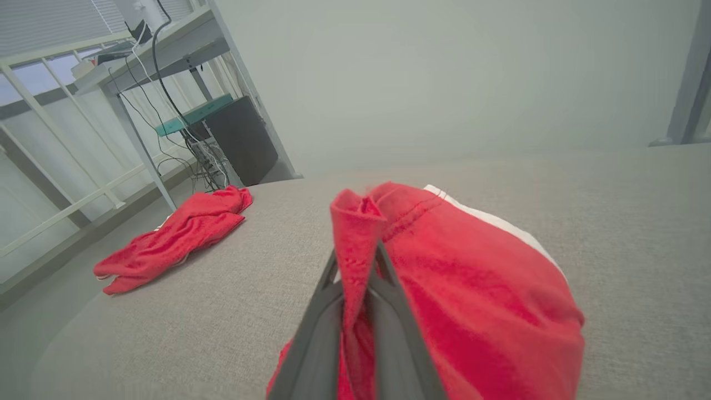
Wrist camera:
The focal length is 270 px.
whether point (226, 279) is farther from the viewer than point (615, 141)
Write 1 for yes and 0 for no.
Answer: 0
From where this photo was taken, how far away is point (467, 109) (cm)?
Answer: 61.6 cm or so.
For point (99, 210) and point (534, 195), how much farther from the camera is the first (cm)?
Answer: 154.4 cm.
